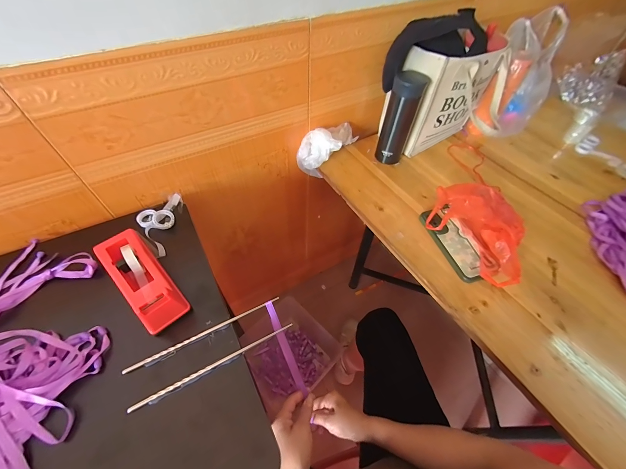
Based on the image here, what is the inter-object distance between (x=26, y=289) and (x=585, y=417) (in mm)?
843

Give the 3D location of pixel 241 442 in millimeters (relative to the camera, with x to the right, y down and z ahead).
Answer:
(-85, 247, 320)

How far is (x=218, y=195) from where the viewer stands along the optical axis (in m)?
0.64

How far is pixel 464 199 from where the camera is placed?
534 mm

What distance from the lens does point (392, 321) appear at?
692 millimetres

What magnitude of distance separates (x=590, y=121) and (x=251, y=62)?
2.778 ft

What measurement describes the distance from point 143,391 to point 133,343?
75 millimetres

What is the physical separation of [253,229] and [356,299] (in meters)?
0.69

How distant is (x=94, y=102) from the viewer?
1.317 ft

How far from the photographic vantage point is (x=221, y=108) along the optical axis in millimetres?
501

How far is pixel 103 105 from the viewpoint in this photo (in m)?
0.41

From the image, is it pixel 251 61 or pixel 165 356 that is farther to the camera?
pixel 251 61

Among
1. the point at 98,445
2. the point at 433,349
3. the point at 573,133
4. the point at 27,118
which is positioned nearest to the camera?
the point at 98,445

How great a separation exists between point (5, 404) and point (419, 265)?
600 millimetres

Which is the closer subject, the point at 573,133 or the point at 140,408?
the point at 140,408

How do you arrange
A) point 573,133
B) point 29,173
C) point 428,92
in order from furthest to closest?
point 573,133 > point 428,92 > point 29,173

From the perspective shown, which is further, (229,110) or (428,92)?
(428,92)

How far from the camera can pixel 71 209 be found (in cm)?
49.6

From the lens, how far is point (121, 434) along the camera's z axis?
32.1 centimetres

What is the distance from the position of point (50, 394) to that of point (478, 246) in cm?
68.0

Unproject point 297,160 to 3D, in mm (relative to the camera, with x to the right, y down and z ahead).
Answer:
(-38, -185, 671)

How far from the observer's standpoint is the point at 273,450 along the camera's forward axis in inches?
12.80

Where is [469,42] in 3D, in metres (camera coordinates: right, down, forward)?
(0.336, -0.411, 0.576)
